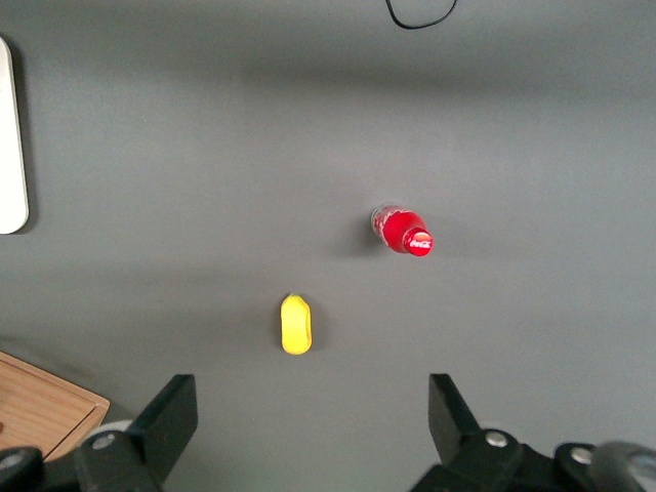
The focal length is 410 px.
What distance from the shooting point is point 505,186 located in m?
0.60

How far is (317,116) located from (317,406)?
0.45 m

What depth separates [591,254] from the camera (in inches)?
24.71

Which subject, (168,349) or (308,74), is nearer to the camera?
(308,74)

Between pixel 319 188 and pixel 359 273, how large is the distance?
0.14 meters

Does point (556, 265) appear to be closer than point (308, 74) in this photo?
No

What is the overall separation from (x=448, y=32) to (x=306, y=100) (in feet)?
0.70

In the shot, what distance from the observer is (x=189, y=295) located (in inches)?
23.78

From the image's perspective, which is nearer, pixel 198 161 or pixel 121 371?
pixel 198 161

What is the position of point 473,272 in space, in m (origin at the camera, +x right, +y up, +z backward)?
(0.211, -0.044, -0.620)

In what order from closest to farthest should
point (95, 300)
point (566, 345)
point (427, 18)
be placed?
point (427, 18)
point (95, 300)
point (566, 345)

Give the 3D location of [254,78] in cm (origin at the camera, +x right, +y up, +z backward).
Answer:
(-10.8, 22.4, -55.4)

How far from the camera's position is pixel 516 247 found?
616 millimetres

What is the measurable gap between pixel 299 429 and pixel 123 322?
0.32 meters

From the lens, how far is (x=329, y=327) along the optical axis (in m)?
0.62

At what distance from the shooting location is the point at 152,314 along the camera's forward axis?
608 millimetres

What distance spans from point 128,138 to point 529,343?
672 mm

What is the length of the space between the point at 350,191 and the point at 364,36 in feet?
0.69

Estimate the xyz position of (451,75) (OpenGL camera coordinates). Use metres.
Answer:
(0.163, 0.234, -0.569)

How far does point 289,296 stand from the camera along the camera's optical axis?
598 millimetres

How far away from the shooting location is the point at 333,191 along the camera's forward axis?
23.10 inches

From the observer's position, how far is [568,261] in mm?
626

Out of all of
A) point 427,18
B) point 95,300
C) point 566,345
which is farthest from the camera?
point 566,345
